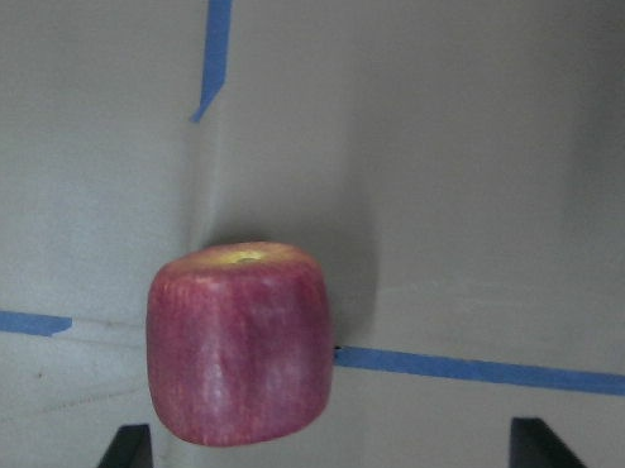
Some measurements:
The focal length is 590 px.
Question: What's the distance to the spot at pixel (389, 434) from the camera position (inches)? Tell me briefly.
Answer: The camera is separated from the spot at pixel (389, 434) by 11.0 inches.

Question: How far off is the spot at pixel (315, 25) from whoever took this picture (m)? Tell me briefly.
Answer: The spot at pixel (315, 25) is at a depth of 0.249 meters.

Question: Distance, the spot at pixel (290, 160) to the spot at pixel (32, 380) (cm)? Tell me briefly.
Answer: Straight-line distance, the spot at pixel (290, 160) to the spot at pixel (32, 380): 15.8 centimeters.

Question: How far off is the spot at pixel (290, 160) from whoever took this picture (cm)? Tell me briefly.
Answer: The camera sees the spot at pixel (290, 160) at a depth of 25.7 centimeters.

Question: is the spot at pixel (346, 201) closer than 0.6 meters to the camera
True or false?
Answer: true

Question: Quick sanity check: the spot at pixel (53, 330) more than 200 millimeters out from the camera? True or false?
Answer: true

